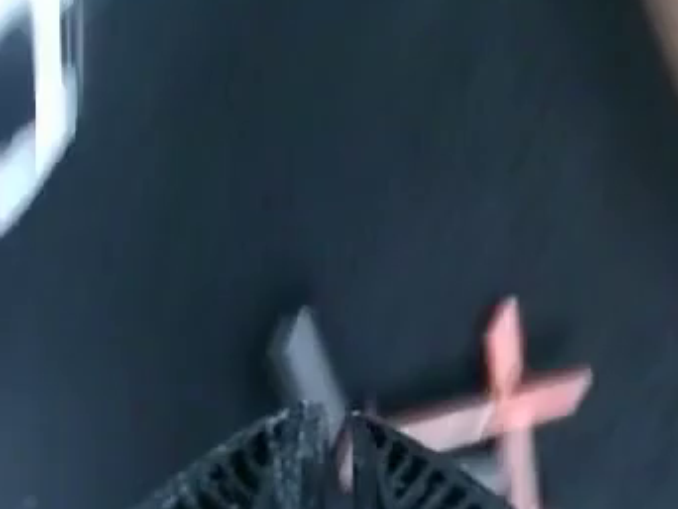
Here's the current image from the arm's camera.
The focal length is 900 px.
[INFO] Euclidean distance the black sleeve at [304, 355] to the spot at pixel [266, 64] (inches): 3.8
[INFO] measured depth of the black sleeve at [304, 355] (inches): 11.5
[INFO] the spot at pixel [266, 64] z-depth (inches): 11.7
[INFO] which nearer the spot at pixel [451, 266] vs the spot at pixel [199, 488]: spot at pixel [199, 488]
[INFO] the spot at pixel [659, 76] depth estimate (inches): 11.9
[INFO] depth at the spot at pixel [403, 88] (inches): 11.7
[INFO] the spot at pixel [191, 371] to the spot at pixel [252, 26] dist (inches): 4.5
